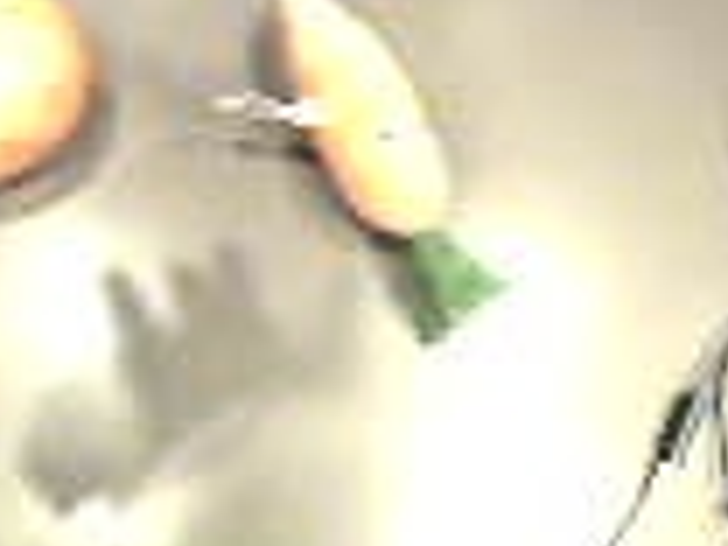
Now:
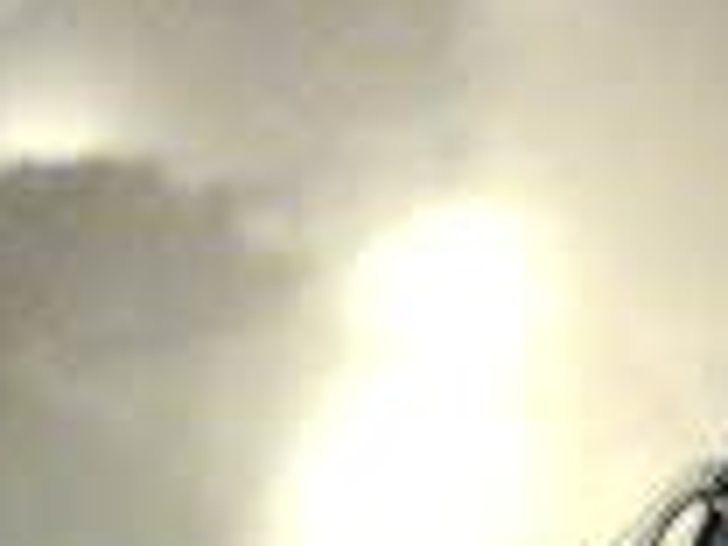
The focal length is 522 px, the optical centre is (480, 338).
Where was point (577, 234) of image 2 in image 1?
[584, 137]
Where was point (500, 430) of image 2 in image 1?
[565, 282]
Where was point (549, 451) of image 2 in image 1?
[607, 299]
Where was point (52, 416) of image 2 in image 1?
[242, 292]
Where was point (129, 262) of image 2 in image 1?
[284, 182]
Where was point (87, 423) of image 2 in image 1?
[269, 294]
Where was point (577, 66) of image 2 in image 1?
[551, 23]
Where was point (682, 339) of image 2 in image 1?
[692, 210]
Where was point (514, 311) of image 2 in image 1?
[552, 194]
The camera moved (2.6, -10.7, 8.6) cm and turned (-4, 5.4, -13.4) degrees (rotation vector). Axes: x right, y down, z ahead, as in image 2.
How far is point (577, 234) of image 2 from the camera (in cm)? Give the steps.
Same point in image 1: (584, 137)
Lens distortion: too large to triangulate
Depth ≈ 31.3 cm
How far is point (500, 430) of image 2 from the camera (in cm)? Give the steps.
Same point in image 1: (565, 282)
Lens distortion: small
Corrected for the turn = (565, 282) rotated by (4, -5.4, 13.4) degrees = (531, 262)
Disparity in y = 262 − 430 = -168 px
Pixels from centre = 262 − 338 = -76 px
Depth = (focal length × move down − pixels from centre × move ahead) ÷ disparity = (522 × (-10.7) − (-76) × 8.6) ÷ (-168) = (-5585.4 − (-653.6)) ÷ (-168) = -4931.8 ÷ (-168) = 29.4 cm
